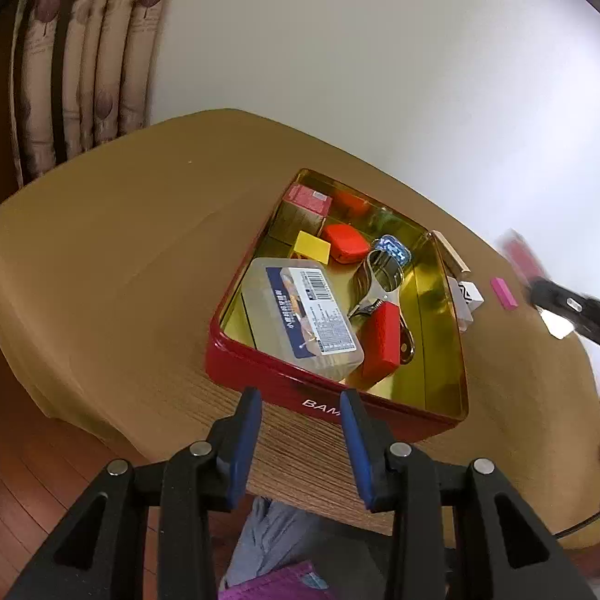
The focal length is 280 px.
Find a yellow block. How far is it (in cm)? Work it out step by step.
Position in the image: (312, 247)
Edges: (294, 243), (329, 250)
Size in pixels = √((329 − 294)² + (250 − 243)²) = 36 px
Real size ≈ 3.1 cm
Distance from the camera = focal length × real size ÷ size in pixels = 280 × 3.1 ÷ 36 = 24.1 cm
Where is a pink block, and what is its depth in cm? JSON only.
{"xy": [504, 292], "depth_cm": 39.5}
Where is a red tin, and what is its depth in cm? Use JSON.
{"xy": [328, 406], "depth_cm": 16.2}
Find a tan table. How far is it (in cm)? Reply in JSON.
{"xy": [120, 259], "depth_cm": 20.7}
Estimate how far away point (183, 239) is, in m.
0.24
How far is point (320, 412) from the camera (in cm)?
17.5
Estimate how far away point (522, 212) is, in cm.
45.1
